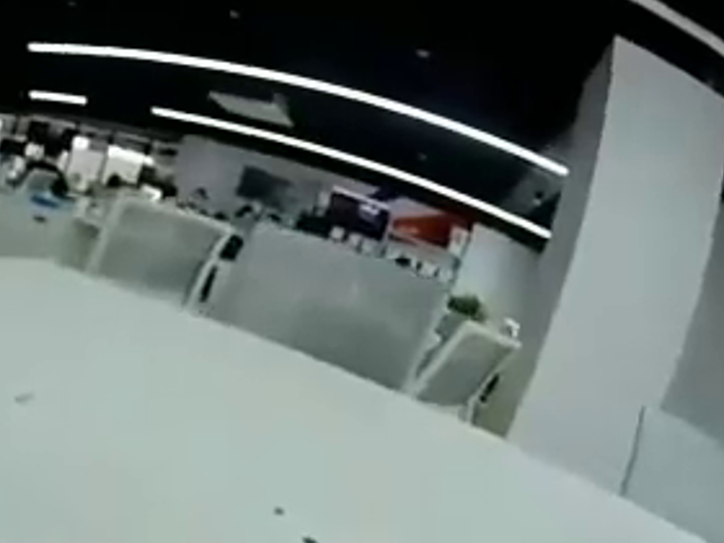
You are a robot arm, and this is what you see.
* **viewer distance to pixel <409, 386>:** 1.00 metres
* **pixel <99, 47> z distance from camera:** 4.42 metres
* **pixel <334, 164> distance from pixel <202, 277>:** 3.12 metres
